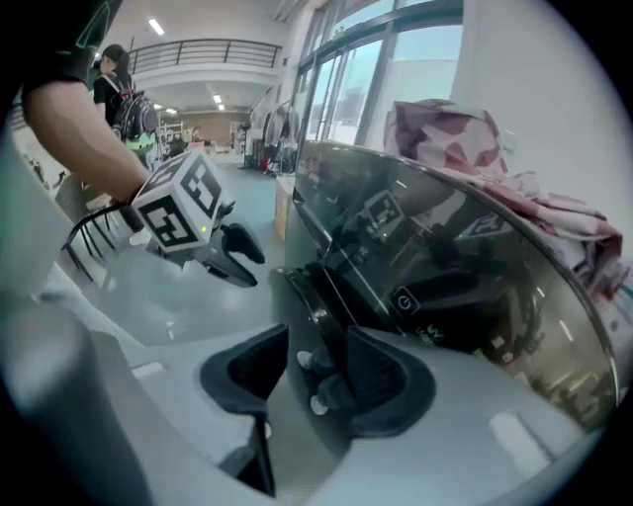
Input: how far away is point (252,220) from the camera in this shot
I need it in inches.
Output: Somewhere near 58.0 inches.
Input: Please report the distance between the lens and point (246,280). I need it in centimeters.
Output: That's 21.1 centimeters.
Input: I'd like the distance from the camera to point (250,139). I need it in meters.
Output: Its depth is about 2.984 meters.
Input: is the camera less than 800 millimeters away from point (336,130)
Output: no
